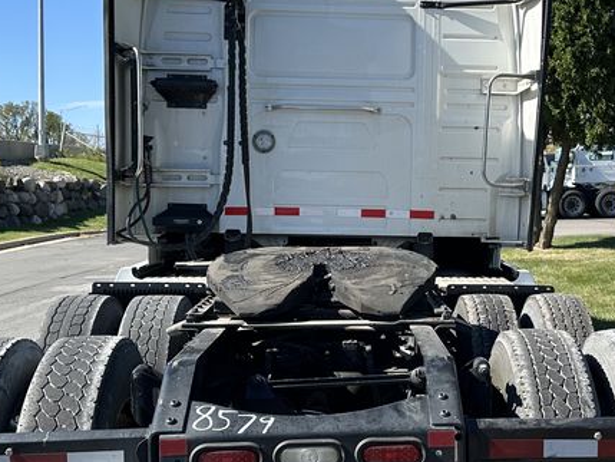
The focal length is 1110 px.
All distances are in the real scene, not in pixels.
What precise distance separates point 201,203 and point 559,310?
244 cm

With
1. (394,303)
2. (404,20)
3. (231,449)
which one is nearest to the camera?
(231,449)

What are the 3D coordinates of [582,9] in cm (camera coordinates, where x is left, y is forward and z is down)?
(-508, 2023, -409)

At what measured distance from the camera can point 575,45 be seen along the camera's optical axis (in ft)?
66.1

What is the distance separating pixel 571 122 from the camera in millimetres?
20388

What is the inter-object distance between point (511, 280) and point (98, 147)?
50.7m

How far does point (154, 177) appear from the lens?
6858 mm

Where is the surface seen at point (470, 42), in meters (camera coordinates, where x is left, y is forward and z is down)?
(-0.98, 6.64, -1.13)

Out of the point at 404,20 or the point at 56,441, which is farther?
the point at 404,20

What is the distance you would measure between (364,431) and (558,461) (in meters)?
0.61

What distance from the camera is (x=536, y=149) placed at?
659 cm

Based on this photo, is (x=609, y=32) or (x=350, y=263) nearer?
(x=350, y=263)

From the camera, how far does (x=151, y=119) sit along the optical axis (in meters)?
6.82

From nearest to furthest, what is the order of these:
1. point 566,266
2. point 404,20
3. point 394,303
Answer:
point 394,303 < point 404,20 < point 566,266

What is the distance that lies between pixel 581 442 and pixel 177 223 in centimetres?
400

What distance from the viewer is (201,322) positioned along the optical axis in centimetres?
416

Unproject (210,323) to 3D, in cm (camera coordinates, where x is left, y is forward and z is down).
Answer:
(35, 402, 33)

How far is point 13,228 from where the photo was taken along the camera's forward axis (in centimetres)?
3129

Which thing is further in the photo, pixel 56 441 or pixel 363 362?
pixel 363 362

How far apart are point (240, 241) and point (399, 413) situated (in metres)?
3.91

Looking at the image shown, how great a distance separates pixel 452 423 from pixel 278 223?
12.6 feet

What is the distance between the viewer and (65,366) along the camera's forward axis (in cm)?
368

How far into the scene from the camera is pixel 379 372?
13.3ft
